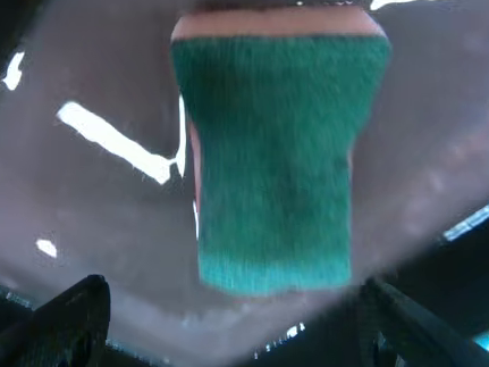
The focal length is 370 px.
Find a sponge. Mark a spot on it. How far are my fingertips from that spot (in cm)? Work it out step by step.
Where the fingertips would meet: pixel (229, 294), depth ≈ 9.5 cm
Sponge: pixel (279, 152), depth ≈ 10.7 cm
Ahead = object depth - fingertip depth = 10.7 - 9.5 = 1.2 cm
Right of the fingertips ≈ 1.4 cm
Down from the fingertips ≈ -3.7 cm
Total distance = sqrt(ahead^2 + right^2 + down^2) = sqrt(1.2^2 + 1.4^2 + (-3.7)^2) = 4.1 cm
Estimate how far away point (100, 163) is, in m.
0.140
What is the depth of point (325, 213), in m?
0.117
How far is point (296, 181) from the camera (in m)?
0.111
